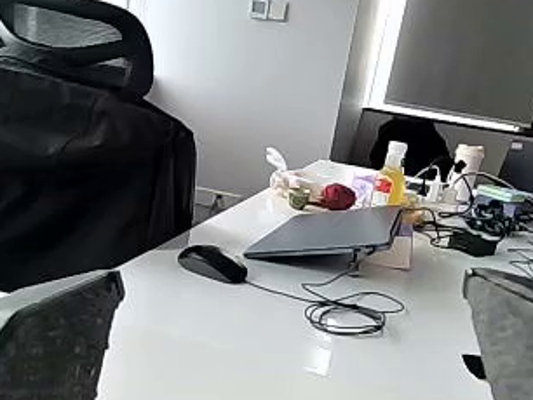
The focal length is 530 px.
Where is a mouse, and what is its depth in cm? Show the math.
Pixel: (209, 261)
Edges: (181, 251), (245, 273)
Size in the image = √((245 − 181)² + (273 − 251)²) = 68 px
Real size ≈ 10.0 cm
Depth = focal length × real size ÷ size in the image = 530 × 10.0 ÷ 68 = 77.9 cm
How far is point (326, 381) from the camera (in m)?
0.531
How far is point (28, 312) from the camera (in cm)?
7.1
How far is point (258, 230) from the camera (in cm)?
102.0
